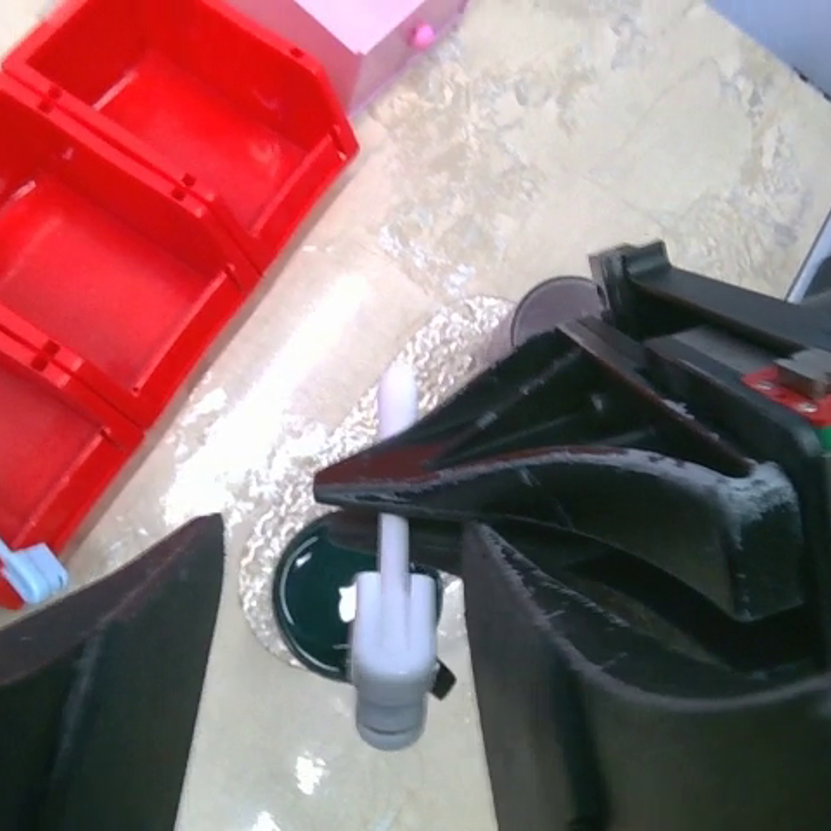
depth to the red bin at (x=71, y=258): 435 mm
L/R of the red bin w.r.t. gripper: Left
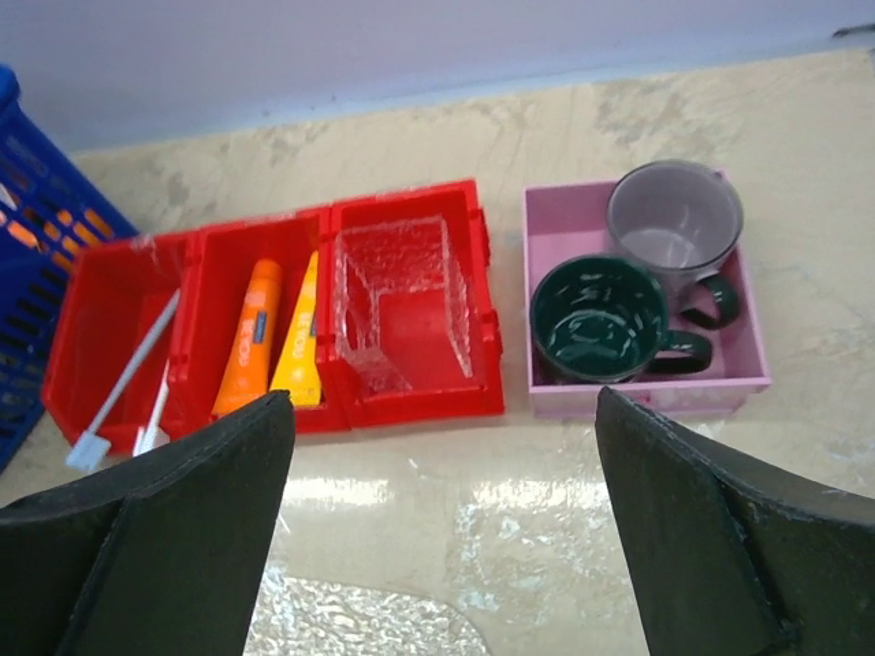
depth to the orange tube at (x=249, y=340): 445 mm
L/R of the pink box at (x=547, y=246) w.r.t. gripper: Right
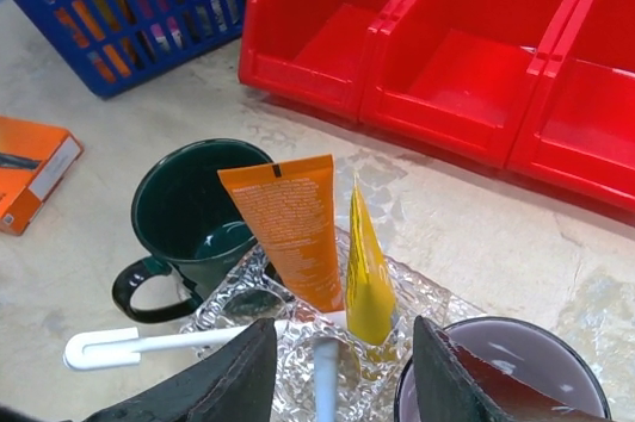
depth to the yellow-orange tube at (x=367, y=271): 170 mm
L/R of the orange tube at (x=288, y=223) w.r.t. gripper: Left
